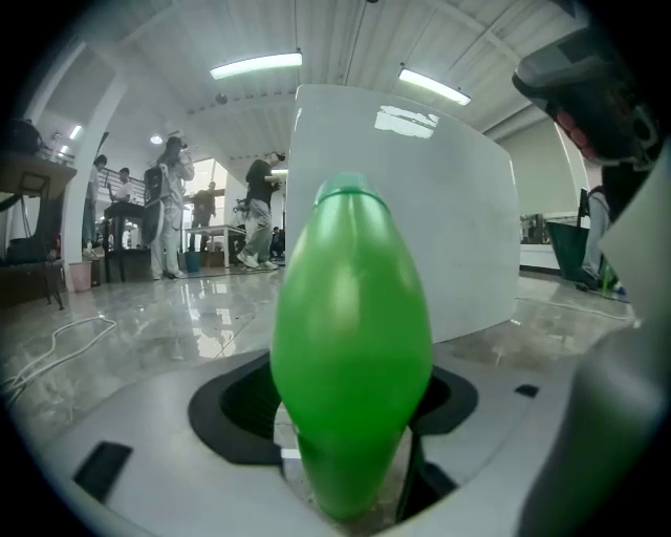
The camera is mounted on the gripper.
In the actual world, the spot at <394, 156> is how far from the spot at <416, 169>? I need it in centimetres. Digits only.
5.4
In the actual world, the spot at <399, 180> is how far from the spot at <200, 280>? I need it in centimetres. Digits only.
180.5
In the actual world, the spot at <418, 156> is how far from the spot at <191, 266>? I need it in centimetres. Digits only.
281.4
